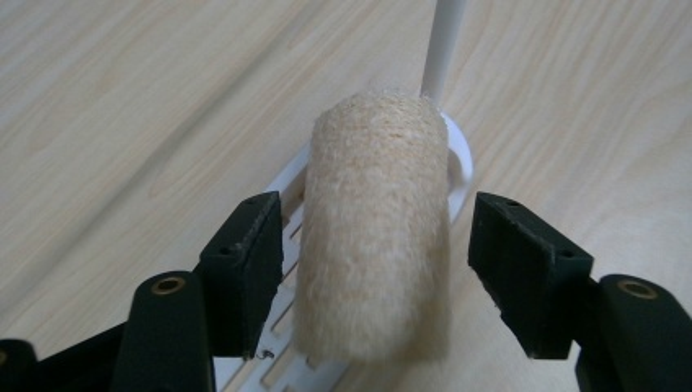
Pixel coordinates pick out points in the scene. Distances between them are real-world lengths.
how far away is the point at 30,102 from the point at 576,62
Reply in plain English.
Measured in 3D, the distance from the point at 576,62 to the point at 30,102 is 28.0 cm.
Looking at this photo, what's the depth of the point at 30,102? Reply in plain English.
The camera is separated from the point at 30,102 by 18.4 cm.
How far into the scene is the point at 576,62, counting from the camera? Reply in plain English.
The picture puts the point at 576,62 at a depth of 17.5 cm.
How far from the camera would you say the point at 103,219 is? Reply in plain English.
From the viewpoint of this photo, the point at 103,219 is 15.9 cm away.
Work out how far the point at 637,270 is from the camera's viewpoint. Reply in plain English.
The distance between the lens and the point at 637,270 is 13.9 cm.
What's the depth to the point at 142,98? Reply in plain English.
The point at 142,98 lies at roughly 18.1 cm from the camera.
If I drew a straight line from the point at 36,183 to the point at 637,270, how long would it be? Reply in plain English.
The real-world distance between the point at 36,183 and the point at 637,270 is approximately 26.6 cm.
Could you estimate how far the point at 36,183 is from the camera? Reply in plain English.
The camera's distance to the point at 36,183 comes out to 16.7 cm.
